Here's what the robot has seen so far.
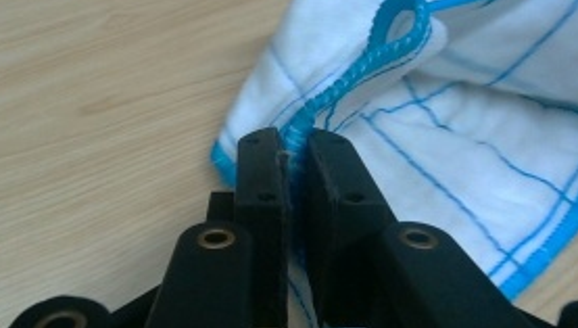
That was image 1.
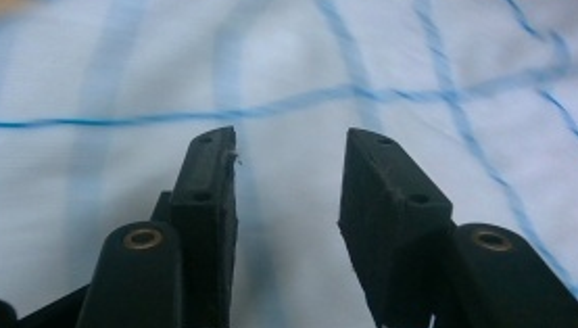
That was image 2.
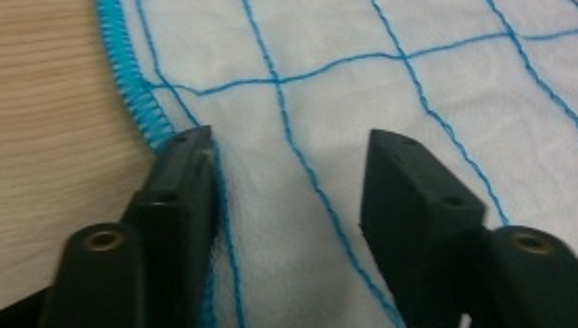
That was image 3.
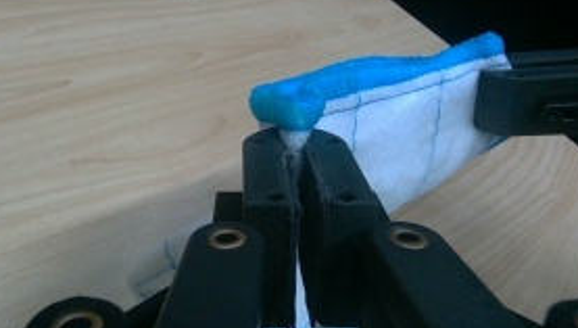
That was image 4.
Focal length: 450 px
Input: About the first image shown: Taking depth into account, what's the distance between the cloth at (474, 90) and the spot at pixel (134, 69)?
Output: Best guess: 16.2 centimeters.
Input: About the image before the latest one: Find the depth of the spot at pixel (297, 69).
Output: Maybe 13.8 centimeters.
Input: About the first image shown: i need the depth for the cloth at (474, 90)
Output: Around 21.4 centimeters.
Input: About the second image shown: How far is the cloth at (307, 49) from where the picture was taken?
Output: Approximately 17.6 centimeters.
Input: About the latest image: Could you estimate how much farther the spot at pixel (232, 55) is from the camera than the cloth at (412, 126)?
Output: The spot at pixel (232, 55) is farther by 18.6 centimeters.
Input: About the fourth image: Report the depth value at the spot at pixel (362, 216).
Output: About 7.7 centimeters from the camera.
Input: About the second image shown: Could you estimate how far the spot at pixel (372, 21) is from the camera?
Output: Maybe 19.2 centimeters.
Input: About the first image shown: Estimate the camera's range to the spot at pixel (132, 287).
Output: Roughly 15.6 centimeters.
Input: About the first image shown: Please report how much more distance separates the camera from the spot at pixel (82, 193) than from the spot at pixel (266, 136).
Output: That's about 6.6 centimeters.
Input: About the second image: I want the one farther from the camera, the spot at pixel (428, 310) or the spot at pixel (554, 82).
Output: Probably the spot at pixel (554, 82).
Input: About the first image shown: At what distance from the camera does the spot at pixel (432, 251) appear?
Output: Roughly 7.1 centimeters from the viewpoint.
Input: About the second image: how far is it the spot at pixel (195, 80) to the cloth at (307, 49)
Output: 4.7 centimeters or so.
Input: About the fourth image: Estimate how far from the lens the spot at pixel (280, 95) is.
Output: That's 10.2 centimeters.
